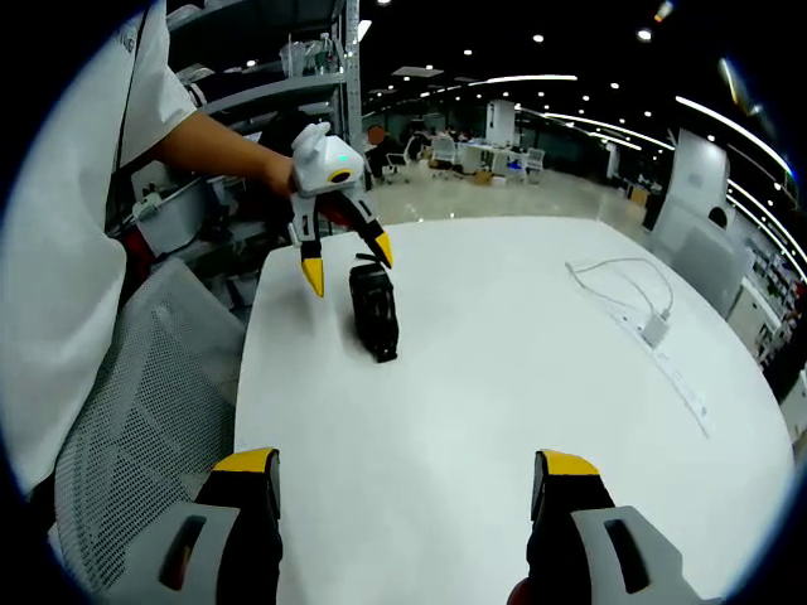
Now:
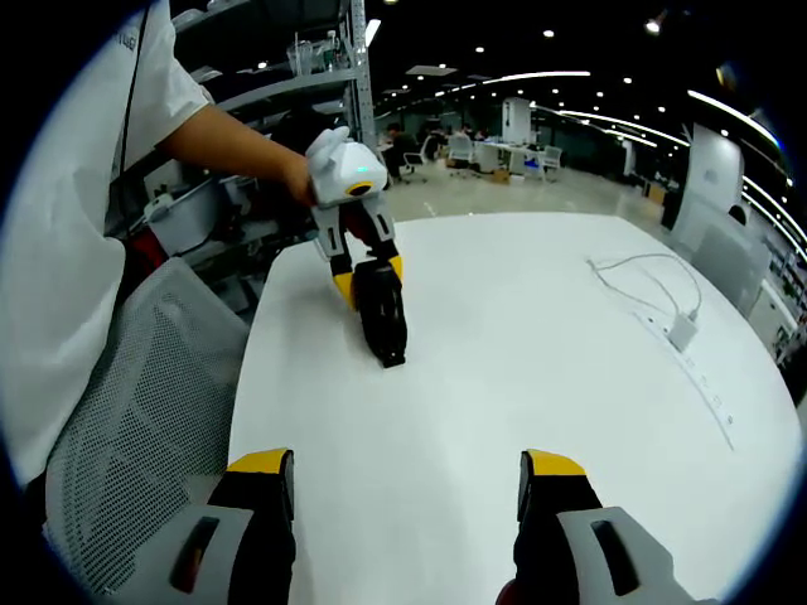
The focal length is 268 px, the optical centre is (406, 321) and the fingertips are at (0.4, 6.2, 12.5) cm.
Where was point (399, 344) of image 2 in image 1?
[392, 341]
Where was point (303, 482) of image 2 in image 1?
[295, 479]
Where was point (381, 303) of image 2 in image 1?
[376, 303]
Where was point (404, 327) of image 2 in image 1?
[395, 326]
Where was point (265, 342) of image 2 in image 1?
[262, 340]
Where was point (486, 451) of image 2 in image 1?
[472, 446]
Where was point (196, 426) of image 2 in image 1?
[196, 424]
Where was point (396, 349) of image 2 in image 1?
[389, 346]
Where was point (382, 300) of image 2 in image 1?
[377, 301]
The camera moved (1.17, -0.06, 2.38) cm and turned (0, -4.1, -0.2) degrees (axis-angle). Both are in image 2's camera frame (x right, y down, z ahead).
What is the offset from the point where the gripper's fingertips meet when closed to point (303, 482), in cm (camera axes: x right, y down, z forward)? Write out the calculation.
In image 1: (295, 479)
Lens distortion: too large to triangulate
Depth by eye ≈ 18.1 cm
Right of the camera ≈ -8.5 cm
Down from the camera ≈ 13.4 cm
From the fingertips = (right, down, depth) − fingertips = (-8.5, 13.4, 18.1) − (0.4, 6.2, 12.5) = (-8.9, 7.2, 5.6) cm
Would closing now pinch that exact spot? no
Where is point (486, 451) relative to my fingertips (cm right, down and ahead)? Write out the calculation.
In image 1: (472, 446)
Lens distortion: too large to triangulate
Depth by eye ≈ 19.6 cm
Right of the camera ≈ 6.6 cm
Down from the camera ≈ 10.8 cm
From the fingertips = (right, down, depth) − fingertips = (6.6, 10.8, 19.6) − (0.4, 6.2, 12.5) = (6.2, 4.6, 7.1) cm
Would closing now pinch that exact spot? no
